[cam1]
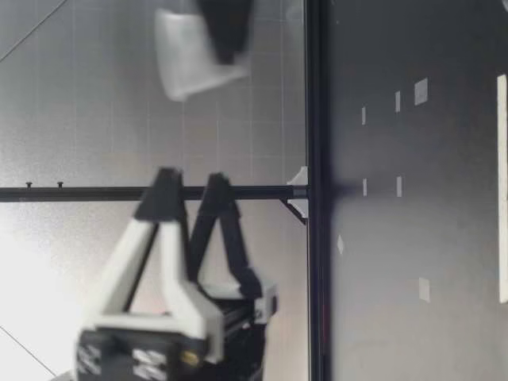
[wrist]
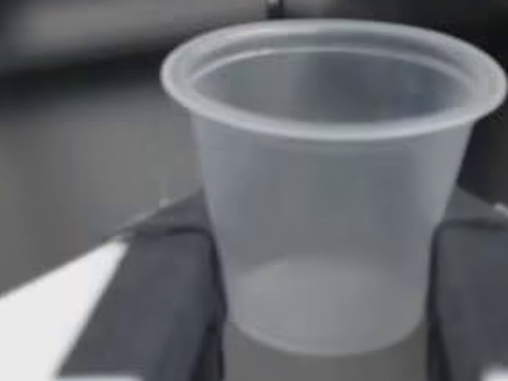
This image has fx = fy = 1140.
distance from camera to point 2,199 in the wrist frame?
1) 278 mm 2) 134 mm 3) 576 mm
3
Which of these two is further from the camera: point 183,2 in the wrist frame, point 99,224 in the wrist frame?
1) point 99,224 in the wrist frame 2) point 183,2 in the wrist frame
2
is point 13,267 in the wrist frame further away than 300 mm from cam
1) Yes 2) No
1
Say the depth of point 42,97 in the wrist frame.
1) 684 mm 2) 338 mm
1
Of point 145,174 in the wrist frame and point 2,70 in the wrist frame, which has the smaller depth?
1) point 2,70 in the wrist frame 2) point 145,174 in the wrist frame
2
